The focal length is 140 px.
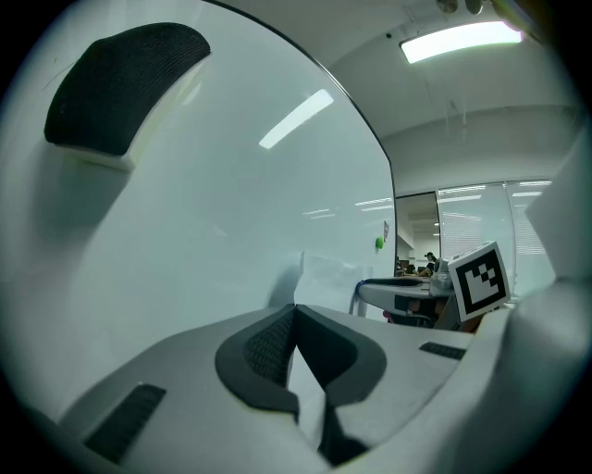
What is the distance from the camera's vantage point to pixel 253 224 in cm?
10.1

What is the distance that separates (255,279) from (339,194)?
0.151 m

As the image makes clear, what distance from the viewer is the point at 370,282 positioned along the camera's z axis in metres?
0.204

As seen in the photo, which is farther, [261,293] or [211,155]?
[261,293]

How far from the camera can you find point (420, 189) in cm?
176.0

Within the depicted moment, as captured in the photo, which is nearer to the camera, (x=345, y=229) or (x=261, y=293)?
(x=261, y=293)

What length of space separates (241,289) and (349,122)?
339 mm

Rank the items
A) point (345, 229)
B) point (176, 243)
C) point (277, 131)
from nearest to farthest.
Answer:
point (176, 243)
point (277, 131)
point (345, 229)

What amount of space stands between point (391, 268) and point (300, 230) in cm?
41.8

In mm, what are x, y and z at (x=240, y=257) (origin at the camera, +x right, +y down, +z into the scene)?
(-39, 14, 94)

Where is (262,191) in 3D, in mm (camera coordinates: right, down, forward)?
(-27, -37, 106)

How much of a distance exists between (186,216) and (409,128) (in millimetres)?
3394

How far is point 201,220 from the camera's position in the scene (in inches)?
3.03

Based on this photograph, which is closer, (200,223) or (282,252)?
(200,223)

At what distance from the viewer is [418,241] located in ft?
10.305

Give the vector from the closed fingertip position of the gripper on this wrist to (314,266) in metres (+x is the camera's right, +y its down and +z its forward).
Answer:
(0.011, -0.022, 0.038)

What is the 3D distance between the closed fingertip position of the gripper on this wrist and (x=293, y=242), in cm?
5.3

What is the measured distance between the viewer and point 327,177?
16.5 centimetres

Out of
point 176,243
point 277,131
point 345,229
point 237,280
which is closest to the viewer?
point 176,243

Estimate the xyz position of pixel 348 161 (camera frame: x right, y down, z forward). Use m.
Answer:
(0.086, -0.125, 0.206)

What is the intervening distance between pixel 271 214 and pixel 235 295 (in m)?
0.068

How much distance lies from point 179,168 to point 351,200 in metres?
0.209

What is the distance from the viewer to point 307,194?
140 mm

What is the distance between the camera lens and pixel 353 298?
0.666 feet

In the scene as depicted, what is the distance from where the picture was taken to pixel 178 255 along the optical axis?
68 mm

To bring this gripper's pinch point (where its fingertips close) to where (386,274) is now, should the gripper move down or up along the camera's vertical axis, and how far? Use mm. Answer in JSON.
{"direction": "down", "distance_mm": 51}

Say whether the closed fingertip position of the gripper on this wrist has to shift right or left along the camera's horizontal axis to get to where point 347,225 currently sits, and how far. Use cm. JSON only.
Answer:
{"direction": "right", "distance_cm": 6.5}
